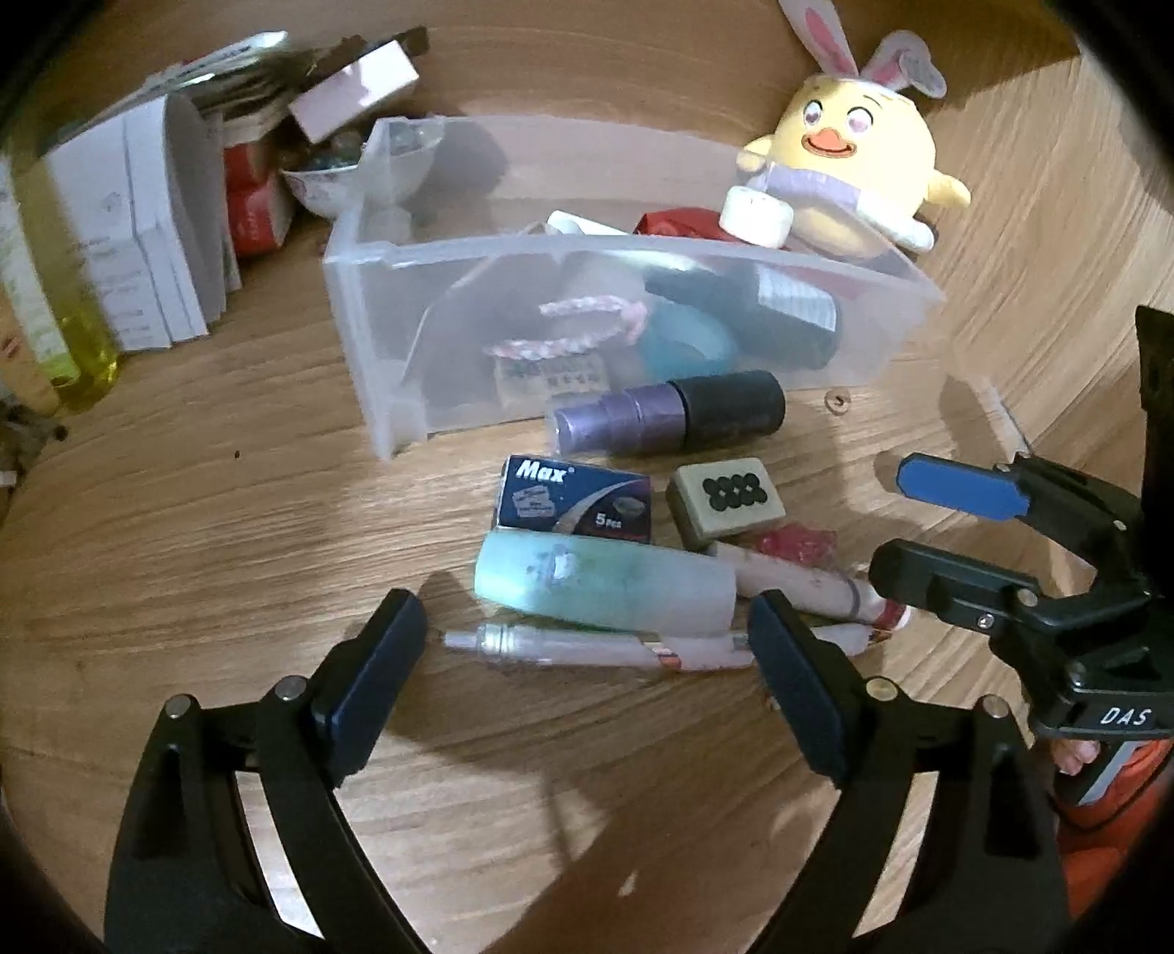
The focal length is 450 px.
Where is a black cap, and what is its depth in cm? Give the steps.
Position in the image: (734, 409)
Opposite edges: (724, 374), (736, 441)
Apparent span = sqrt((736 - 724)**2 + (441 - 374)**2) = 68 px
Real span ~ 2.5 cm
Depth = focal length * real span / apparent span = 450 * 2.5 / 68 = 16.5 cm
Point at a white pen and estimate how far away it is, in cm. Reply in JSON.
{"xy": [588, 649], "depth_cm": 11.0}
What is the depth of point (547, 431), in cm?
15.2
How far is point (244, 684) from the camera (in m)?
0.093
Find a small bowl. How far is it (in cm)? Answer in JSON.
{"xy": [323, 186], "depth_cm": 18.0}
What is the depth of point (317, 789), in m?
0.044
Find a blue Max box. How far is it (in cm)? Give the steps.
Position in the image: (571, 498)
Opposite edges: (500, 490), (651, 506)
Apparent span = sqrt((651 - 500)**2 + (506 - 490)**2) = 152 px
Real span ~ 4.8 cm
Depth = focal length * real span / apparent span = 450 * 4.8 / 152 = 14.2 cm
